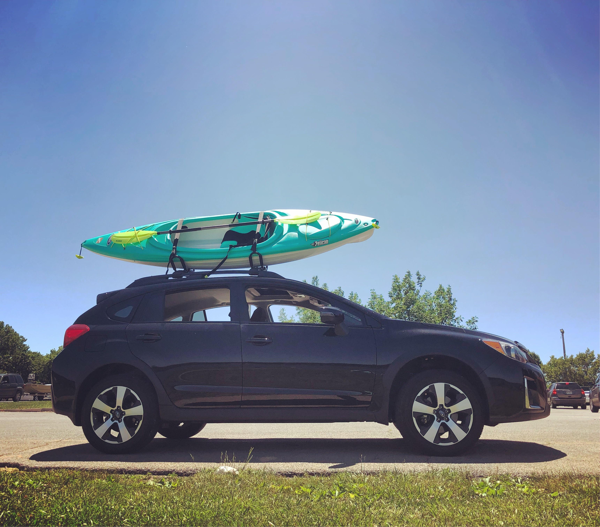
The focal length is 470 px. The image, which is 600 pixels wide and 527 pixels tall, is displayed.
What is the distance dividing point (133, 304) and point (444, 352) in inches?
132

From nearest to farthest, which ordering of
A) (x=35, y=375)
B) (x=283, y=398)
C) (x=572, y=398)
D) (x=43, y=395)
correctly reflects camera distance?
(x=283, y=398)
(x=572, y=398)
(x=43, y=395)
(x=35, y=375)

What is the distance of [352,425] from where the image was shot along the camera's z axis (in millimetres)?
7930

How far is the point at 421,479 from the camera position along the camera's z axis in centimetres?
328

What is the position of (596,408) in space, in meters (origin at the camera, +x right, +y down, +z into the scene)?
(10.46, 5.12, 16.45)

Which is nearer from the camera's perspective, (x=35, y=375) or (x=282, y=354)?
(x=282, y=354)

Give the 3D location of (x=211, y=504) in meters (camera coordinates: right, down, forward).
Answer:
(-0.52, 1.42, 2.76)

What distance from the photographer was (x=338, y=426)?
25.4ft

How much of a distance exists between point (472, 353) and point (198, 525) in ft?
10.3

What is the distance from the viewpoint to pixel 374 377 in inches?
180

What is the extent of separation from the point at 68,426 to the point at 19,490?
531 cm

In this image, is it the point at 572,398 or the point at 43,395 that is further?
the point at 43,395

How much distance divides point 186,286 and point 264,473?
7.83 ft

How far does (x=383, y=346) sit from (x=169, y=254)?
11.4 ft

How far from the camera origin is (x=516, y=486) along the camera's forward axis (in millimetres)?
3129

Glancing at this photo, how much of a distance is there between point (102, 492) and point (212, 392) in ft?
5.46

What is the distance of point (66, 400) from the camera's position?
4.83 m

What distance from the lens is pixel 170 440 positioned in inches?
227

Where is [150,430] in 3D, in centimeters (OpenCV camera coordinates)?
(-150, 167, 466)

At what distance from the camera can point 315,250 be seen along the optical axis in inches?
270

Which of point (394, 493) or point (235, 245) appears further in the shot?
point (235, 245)

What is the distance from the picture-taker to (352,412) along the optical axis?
4551mm

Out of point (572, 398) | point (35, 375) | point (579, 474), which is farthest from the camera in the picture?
point (35, 375)
